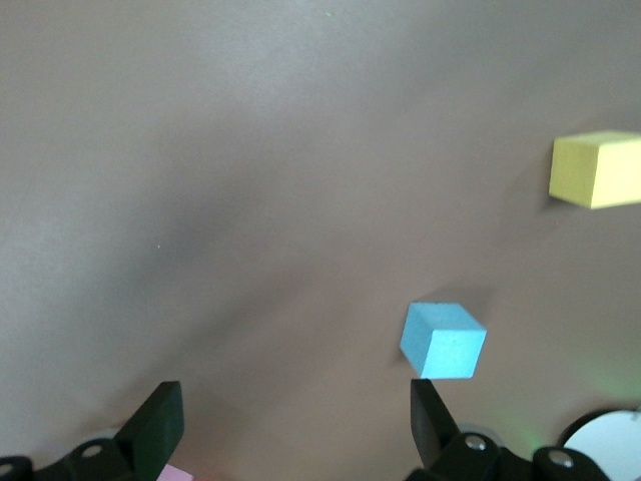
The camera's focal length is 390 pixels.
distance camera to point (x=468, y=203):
0.402m
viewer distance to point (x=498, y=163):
0.392m
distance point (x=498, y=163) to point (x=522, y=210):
0.064m
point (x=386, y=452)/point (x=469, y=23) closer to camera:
point (x=469, y=23)
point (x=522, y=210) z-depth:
0.416m
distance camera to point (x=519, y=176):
0.401m
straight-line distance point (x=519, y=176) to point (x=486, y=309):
0.157m
